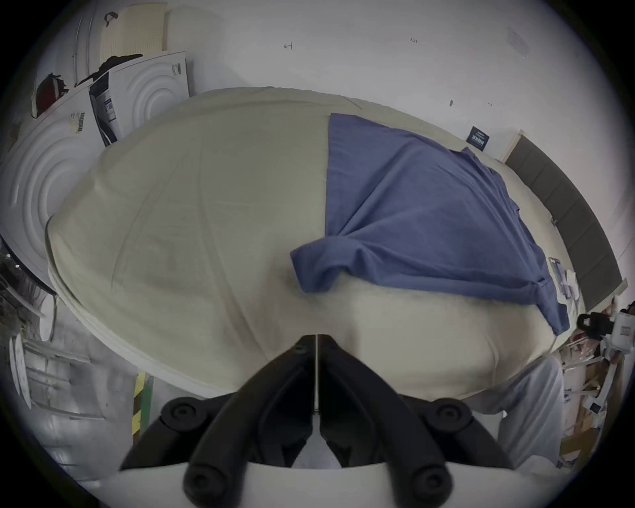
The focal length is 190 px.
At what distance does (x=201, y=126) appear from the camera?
0.339 meters

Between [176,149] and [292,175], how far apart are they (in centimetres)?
27.6

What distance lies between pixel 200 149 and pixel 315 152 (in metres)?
0.220

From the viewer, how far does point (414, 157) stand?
32.2cm

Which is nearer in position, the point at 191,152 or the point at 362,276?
the point at 362,276

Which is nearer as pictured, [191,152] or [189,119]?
[191,152]

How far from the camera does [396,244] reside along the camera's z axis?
0.204 m

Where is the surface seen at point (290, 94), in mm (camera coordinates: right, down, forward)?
(-114, -678, 598)

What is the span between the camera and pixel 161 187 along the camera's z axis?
0.212 m

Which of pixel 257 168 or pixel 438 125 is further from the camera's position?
pixel 438 125

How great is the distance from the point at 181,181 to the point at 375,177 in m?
0.301

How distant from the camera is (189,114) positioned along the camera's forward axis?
0.404m

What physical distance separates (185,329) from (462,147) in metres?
1.040

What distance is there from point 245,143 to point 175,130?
283 mm

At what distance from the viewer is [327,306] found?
0.165 meters

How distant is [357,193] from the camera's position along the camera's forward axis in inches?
9.61

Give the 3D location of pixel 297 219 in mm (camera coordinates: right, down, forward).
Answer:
(-22, -39, 204)

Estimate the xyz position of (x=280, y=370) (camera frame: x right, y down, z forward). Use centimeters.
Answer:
(-1.6, 4.9, 6.9)

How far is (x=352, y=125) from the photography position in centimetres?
38.8

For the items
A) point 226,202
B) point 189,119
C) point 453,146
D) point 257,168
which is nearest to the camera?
point 226,202

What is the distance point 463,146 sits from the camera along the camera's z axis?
1.998 feet

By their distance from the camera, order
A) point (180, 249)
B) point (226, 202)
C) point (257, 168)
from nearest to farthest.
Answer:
point (180, 249), point (226, 202), point (257, 168)

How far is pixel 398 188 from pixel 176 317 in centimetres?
32.7
